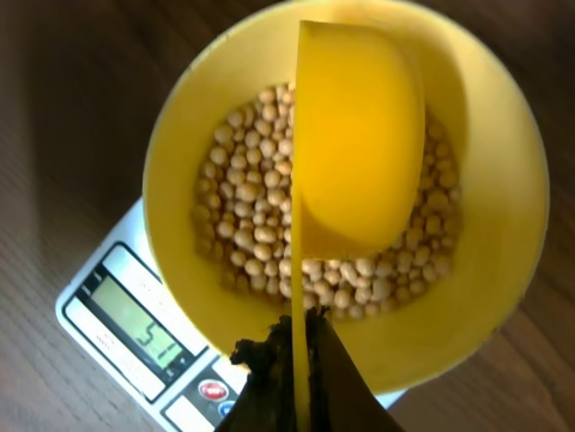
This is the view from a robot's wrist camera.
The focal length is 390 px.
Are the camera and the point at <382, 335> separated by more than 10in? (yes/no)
no
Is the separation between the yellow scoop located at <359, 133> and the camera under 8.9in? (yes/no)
yes
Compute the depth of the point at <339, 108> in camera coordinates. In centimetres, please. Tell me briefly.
The estimated depth of the point at <339, 108> from the camera is 9.5cm.
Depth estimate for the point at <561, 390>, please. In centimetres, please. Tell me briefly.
Measured from the camera, the point at <561, 390> is 19.3cm away.
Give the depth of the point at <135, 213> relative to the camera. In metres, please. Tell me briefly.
The point at <135, 213> has a depth from the camera of 0.185m.
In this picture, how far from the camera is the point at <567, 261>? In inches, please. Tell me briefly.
The camera sees the point at <567, 261> at a depth of 7.4in.
